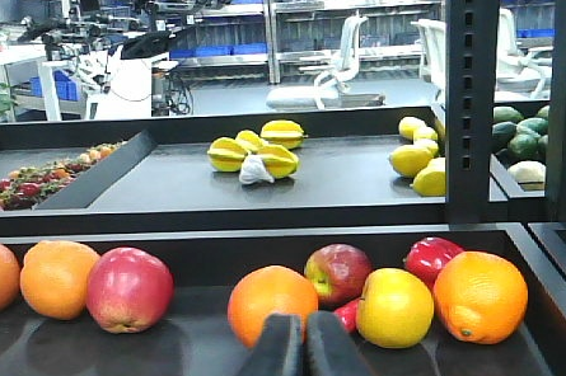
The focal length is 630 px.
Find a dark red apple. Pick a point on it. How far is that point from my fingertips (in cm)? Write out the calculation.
Where the fingertips would meet: pixel (301, 359), depth ~ 12.0 cm
Dark red apple: pixel (130, 286), depth ~ 68.8 cm
Forward = object depth - fingertip depth = 68.8 - 12.0 = 56.8 cm
Right of the fingertips ~ -18.5 cm
Down from the fingertips ~ 6.2 cm
Straight-line distance = sqrt(forward**2 + right**2 + down**2) = sqrt(56.8**2 + (-18.5)**2 + 6.2**2) = 60.1 cm
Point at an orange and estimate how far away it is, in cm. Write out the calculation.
Location: (480, 288)
Opposite edges: (432, 290), (527, 304)
Size in the image = sqrt((527 - 432)**2 + (304 - 290)**2) = 96 px
Real size ~ 9.3 cm
Depth = focal length * real size / size in the image = 630 * 9.3 / 96 = 61.0 cm
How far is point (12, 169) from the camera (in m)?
1.46
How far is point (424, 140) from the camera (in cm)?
131.7
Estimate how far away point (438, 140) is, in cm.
135.6
